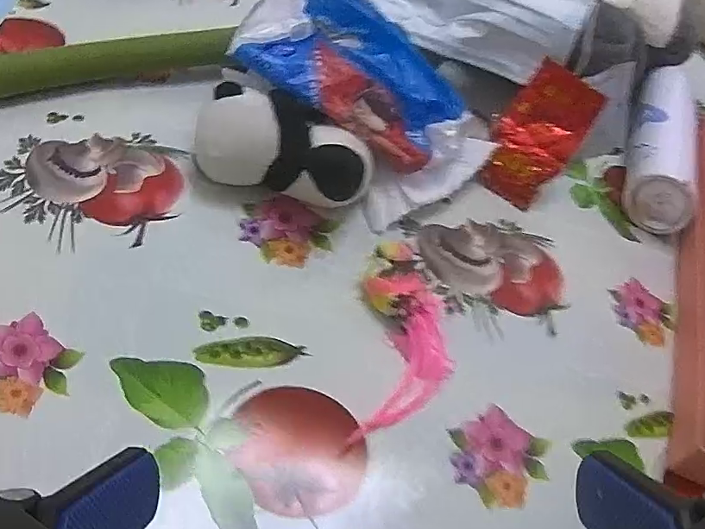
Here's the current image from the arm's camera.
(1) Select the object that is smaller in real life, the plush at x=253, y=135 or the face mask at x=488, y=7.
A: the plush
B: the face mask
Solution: A
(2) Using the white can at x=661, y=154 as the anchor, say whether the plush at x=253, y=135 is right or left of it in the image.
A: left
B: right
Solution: A
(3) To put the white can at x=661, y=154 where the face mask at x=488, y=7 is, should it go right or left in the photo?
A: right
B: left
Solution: B
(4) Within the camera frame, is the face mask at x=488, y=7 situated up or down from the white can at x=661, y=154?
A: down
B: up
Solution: B
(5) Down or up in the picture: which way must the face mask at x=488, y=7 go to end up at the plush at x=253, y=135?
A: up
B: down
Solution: B
